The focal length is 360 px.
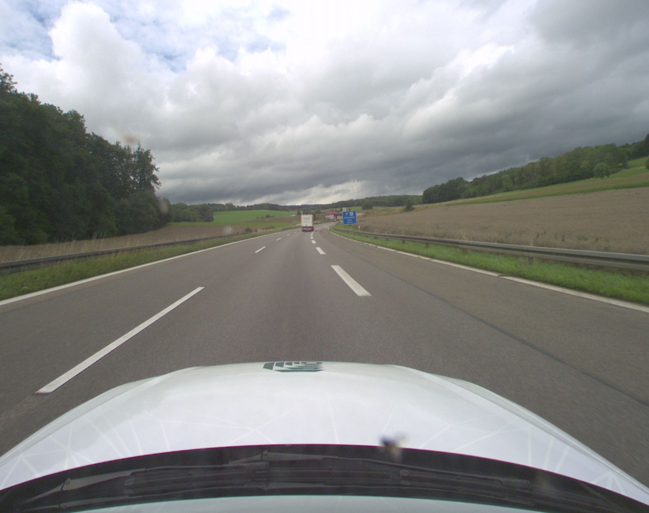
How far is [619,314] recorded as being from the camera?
6.40m

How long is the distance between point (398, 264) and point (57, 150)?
79.4 m

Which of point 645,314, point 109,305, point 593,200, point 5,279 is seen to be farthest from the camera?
point 593,200

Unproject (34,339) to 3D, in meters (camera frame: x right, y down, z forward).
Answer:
(-4.06, 1.15, 4.76)

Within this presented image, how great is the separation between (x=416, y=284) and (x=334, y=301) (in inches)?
114

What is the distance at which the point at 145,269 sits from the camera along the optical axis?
42.5 feet

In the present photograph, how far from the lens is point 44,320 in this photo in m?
5.75

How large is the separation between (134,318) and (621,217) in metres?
43.1

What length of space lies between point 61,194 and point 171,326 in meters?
83.5

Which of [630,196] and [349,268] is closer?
[349,268]

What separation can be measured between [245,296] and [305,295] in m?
1.33

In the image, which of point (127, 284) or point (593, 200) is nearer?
point (127, 284)

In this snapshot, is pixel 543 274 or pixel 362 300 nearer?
pixel 362 300

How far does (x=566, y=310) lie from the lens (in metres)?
6.69

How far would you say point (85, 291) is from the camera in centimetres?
840

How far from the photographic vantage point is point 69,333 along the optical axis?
5012 millimetres

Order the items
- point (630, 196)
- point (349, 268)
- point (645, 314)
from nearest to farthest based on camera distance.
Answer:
point (645, 314) < point (349, 268) < point (630, 196)

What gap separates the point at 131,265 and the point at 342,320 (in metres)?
11.3

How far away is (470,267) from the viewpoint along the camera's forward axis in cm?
1261

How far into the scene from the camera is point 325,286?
9.27 metres

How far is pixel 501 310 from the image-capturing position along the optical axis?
6712mm

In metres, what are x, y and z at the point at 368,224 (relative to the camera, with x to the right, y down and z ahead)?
(8.16, -6.27, 72.12)

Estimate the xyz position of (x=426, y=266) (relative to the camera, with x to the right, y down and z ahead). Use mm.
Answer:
(3517, 298, 13264)
